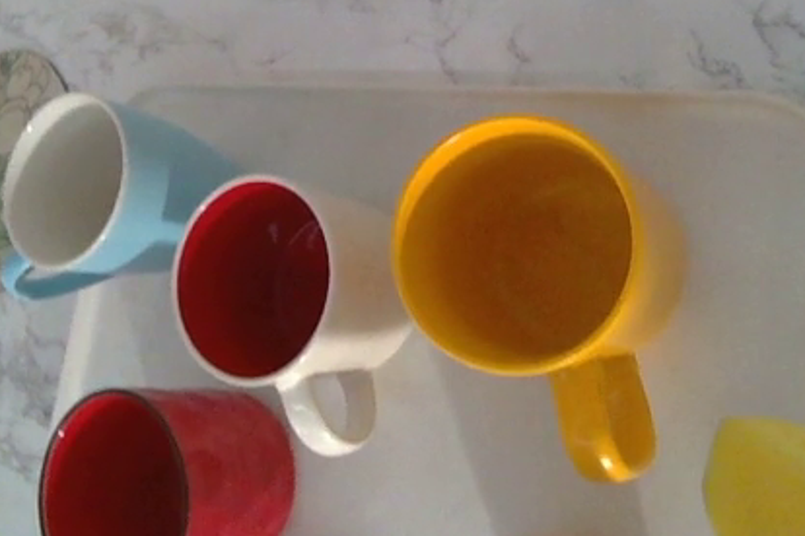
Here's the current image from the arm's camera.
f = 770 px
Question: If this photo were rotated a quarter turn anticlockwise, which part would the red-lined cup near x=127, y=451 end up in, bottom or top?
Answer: Bottom

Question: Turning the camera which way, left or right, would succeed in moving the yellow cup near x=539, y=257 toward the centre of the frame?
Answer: Right

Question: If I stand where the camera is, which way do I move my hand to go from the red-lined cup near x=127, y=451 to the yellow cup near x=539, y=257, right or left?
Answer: Right

